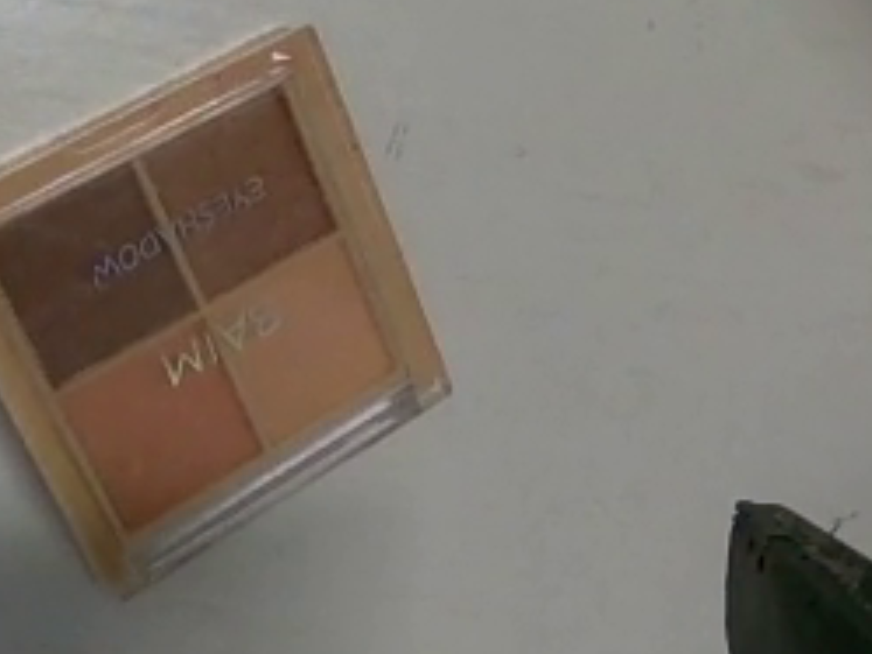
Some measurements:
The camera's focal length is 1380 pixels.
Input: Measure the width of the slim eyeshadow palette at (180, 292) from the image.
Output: 6.9 cm.
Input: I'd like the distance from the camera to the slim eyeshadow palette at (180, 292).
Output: 21.5 cm.
